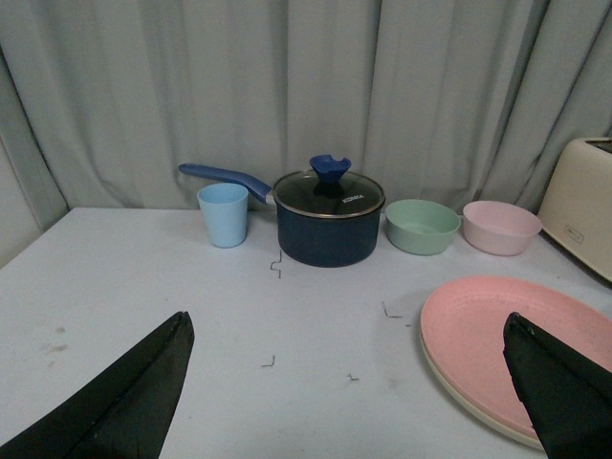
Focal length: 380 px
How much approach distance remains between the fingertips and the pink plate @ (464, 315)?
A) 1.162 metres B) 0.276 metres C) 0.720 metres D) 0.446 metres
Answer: B
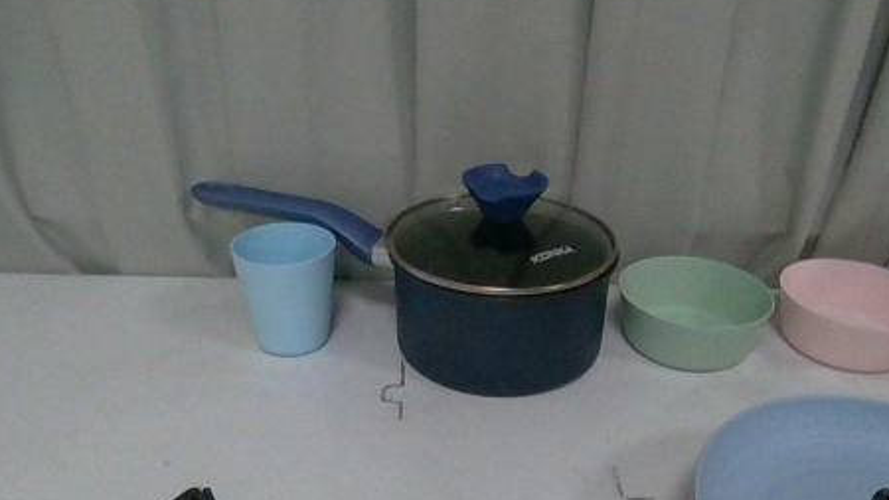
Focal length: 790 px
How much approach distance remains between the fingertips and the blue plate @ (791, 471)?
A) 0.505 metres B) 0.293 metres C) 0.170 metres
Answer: B
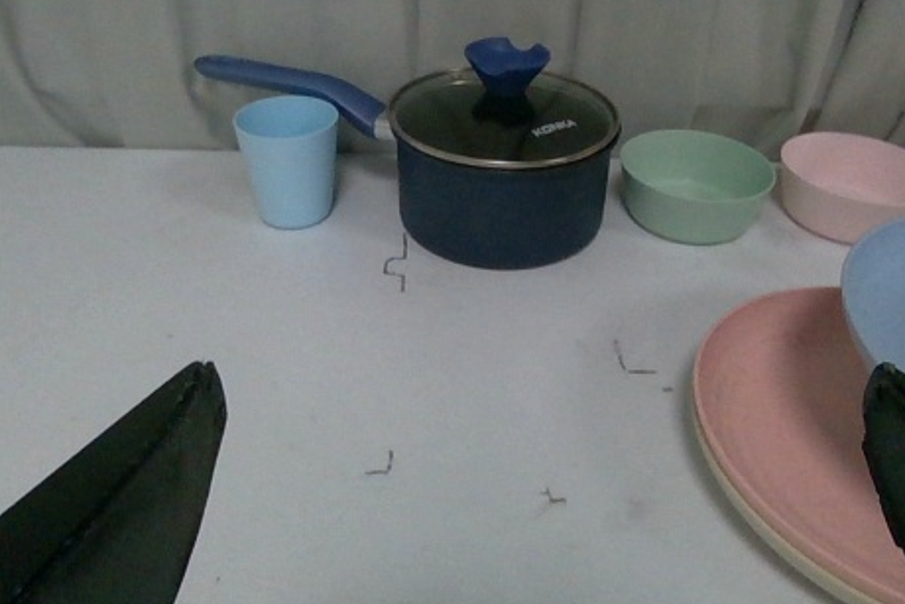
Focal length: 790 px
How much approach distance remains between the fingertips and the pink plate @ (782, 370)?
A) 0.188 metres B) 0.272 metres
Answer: B
